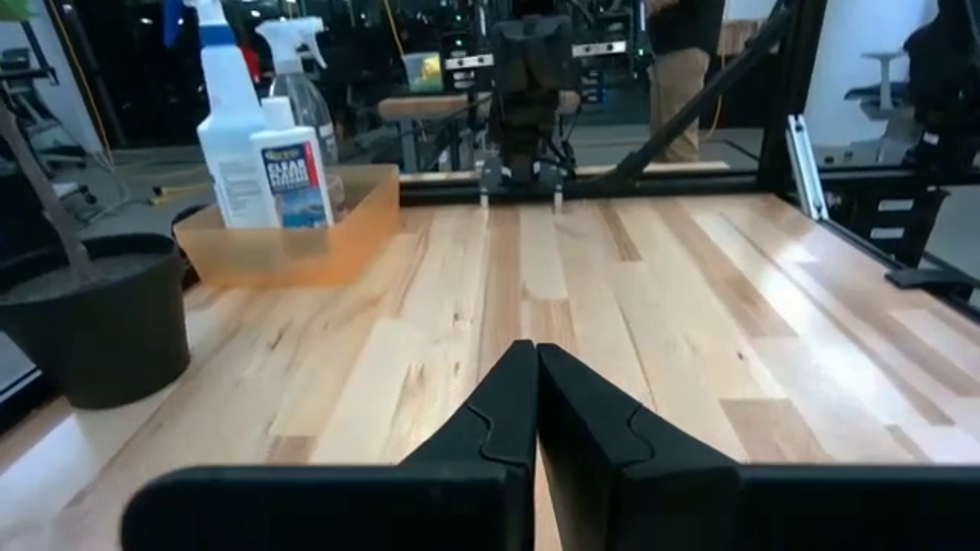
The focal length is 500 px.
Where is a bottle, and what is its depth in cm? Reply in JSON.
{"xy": [287, 153], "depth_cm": 50.1}
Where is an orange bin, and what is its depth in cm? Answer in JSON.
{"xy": [277, 257], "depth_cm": 50.7}
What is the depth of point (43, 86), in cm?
405.8
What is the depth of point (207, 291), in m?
0.521
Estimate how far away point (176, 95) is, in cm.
476.8
